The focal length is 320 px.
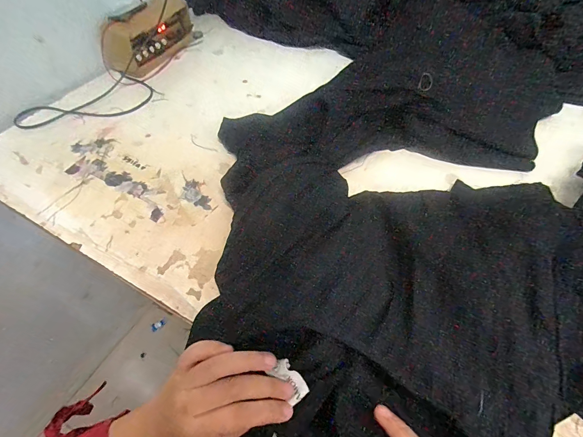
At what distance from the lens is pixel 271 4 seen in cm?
73.6

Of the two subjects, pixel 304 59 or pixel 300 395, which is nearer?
pixel 300 395

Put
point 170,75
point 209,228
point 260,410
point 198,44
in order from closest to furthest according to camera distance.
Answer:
point 260,410, point 209,228, point 170,75, point 198,44

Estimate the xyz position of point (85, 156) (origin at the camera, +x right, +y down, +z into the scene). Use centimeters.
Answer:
(-32.4, -9.7, 48.8)

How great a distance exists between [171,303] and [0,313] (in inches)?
22.27

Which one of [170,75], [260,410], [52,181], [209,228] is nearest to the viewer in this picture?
[260,410]

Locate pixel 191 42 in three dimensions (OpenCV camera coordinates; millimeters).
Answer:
(-217, -383, 694)

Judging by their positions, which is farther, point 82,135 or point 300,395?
point 82,135

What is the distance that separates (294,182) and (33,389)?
34.98 inches

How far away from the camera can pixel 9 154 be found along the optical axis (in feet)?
1.587

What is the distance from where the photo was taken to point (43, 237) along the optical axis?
0.645 m

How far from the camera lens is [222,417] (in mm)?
215

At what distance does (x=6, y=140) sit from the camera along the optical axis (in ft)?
1.630

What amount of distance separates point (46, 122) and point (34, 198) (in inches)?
6.49

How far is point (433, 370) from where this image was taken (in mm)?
287

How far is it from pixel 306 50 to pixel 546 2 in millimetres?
429

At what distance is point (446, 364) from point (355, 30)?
62.5 cm

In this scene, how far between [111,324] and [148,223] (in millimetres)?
691

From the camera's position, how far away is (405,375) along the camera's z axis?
0.289 metres

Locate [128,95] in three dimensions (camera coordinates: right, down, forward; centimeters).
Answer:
(-30.7, -23.1, 59.1)

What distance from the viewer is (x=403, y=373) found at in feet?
0.956

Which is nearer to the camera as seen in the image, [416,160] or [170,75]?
[416,160]

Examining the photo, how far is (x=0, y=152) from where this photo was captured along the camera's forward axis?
1.605 feet
